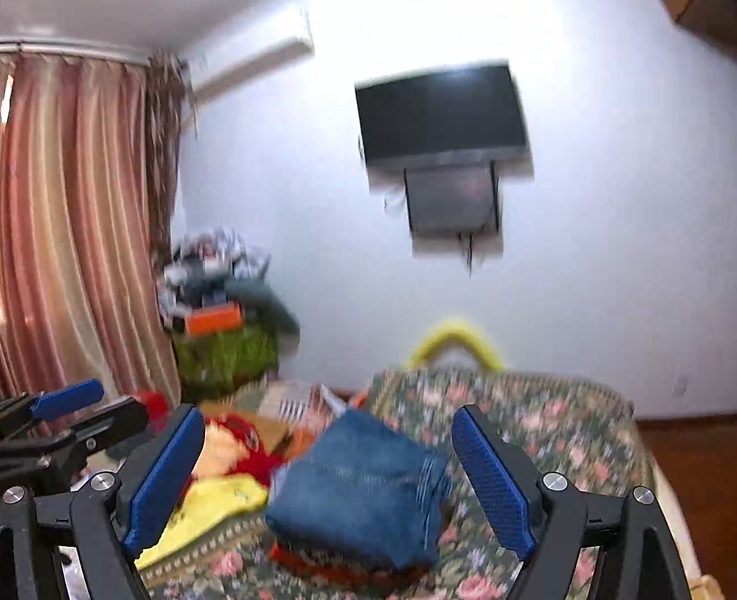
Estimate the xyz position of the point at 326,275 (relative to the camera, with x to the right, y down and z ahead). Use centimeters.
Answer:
(-22.3, -13.2, 183.3)

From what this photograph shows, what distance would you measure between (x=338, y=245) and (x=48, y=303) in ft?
4.991

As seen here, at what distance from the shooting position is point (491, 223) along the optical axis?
1.407 metres

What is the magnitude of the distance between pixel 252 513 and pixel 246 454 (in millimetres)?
227

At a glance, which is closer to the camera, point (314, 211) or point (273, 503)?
point (273, 503)

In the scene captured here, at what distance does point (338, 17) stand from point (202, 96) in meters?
1.024

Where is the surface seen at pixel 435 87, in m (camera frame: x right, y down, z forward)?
(0.329, -0.959, 1.357)

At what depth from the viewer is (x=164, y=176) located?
1.880 metres

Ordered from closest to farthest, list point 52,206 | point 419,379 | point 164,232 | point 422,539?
point 422,539, point 419,379, point 52,206, point 164,232

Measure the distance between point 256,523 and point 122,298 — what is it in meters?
1.624

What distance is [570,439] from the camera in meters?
0.613

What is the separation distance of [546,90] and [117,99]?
7.783 ft

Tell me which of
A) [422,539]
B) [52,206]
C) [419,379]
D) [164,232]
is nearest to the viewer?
[422,539]

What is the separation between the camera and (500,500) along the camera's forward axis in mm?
83

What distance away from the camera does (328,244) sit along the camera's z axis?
5.873ft

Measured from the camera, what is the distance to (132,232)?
1.645 meters

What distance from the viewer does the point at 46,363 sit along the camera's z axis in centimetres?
111.4

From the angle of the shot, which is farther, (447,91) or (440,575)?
(447,91)

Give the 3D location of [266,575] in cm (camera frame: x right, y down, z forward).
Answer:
(-14.2, 42.3, 39.5)

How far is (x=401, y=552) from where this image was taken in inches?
14.09

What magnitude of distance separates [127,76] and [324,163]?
1550 millimetres

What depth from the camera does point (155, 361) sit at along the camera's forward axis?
1662mm
